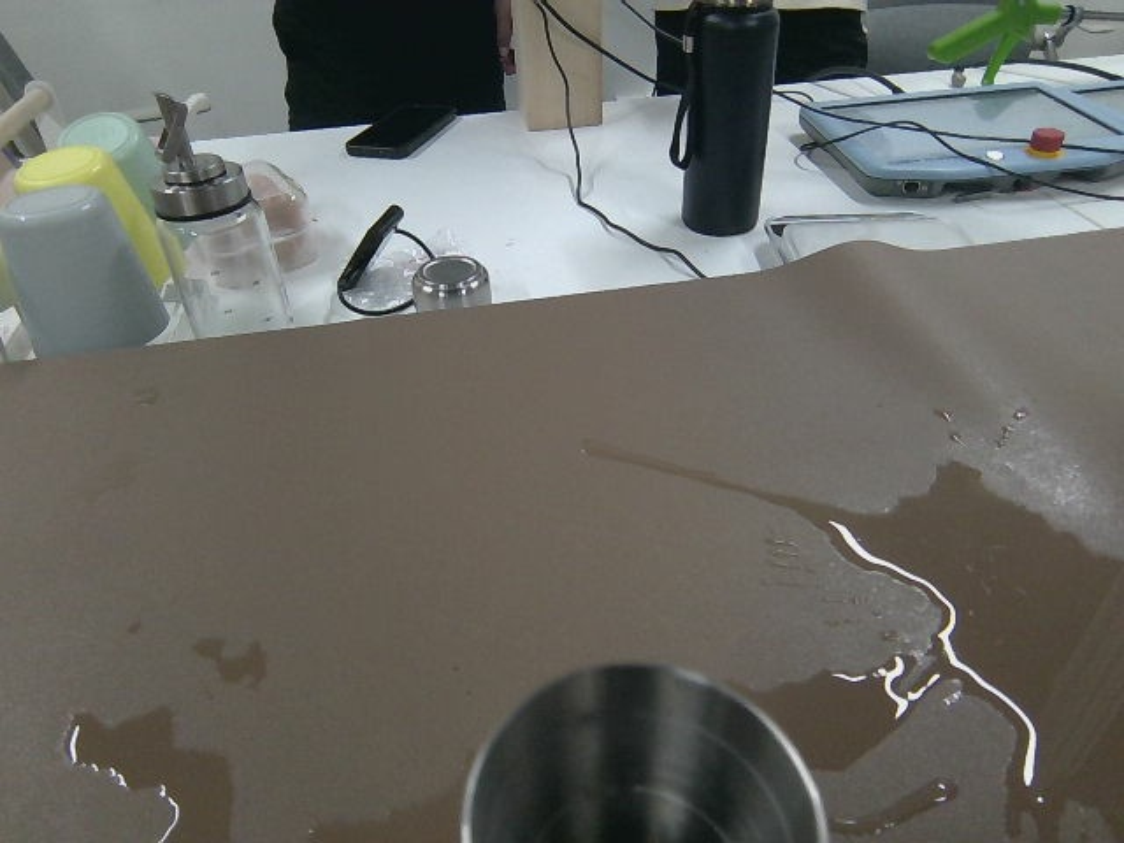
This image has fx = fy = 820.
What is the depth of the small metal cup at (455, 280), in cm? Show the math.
Physical size: about 5.3 cm
Opposite edges: (414, 286), (487, 277)
Size in the image = sqrt((487 - 414)^2 + (286 - 277)^2) = 74 px
Depth = focal length * physical size / size in the image = 820 * 5.3 / 74 = 58.7 cm
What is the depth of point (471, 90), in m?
1.234
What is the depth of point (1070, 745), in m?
0.234
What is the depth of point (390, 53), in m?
1.193
